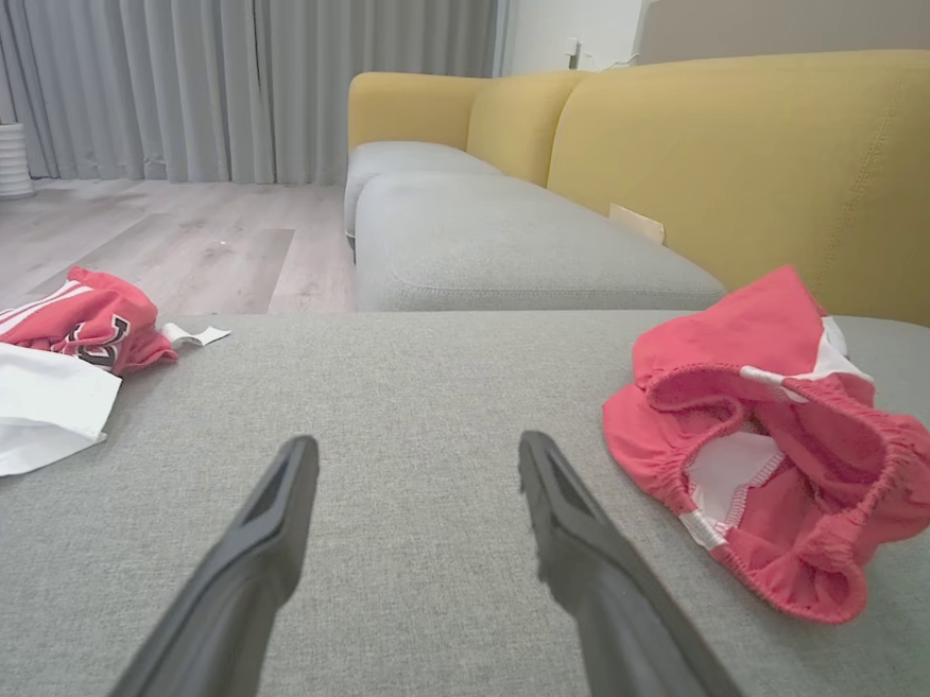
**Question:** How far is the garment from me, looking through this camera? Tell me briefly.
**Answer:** From the lens, the garment is about 25.2 centimetres away.

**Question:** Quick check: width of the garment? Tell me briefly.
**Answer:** For the garment, the width is 11.6 centimetres.

